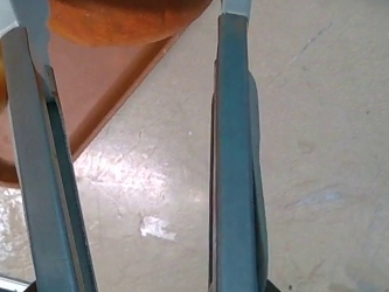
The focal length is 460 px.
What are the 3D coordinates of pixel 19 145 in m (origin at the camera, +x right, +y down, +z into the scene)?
(-0.035, 0.000, 0.089)

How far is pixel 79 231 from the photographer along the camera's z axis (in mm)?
85

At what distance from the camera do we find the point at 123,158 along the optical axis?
0.25 m

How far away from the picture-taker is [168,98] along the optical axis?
237 millimetres

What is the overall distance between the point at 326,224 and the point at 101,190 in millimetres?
128

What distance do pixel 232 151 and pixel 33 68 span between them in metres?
0.05

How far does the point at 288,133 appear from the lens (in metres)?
0.25

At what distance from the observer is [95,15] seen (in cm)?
14.8

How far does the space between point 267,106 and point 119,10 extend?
115 millimetres

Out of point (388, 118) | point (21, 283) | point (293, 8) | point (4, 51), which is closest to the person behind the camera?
point (4, 51)

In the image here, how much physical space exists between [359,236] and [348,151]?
0.05 meters

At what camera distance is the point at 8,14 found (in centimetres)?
10.4

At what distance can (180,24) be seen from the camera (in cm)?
15.4

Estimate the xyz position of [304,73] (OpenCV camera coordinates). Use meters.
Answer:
(0.055, -0.037, 0.237)

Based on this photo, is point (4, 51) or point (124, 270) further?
point (124, 270)

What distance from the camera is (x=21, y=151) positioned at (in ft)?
0.29

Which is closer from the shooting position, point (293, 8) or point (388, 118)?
point (293, 8)

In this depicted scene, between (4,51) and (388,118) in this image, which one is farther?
(388,118)

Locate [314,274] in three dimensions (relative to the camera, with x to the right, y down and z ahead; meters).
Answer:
(0.070, 0.075, 0.279)

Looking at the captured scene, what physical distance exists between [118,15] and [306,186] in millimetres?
154

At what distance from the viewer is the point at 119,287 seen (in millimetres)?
274

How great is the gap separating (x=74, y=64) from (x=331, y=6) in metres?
0.13

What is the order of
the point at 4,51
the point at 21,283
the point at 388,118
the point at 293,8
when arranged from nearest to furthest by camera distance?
the point at 4,51 → the point at 293,8 → the point at 388,118 → the point at 21,283
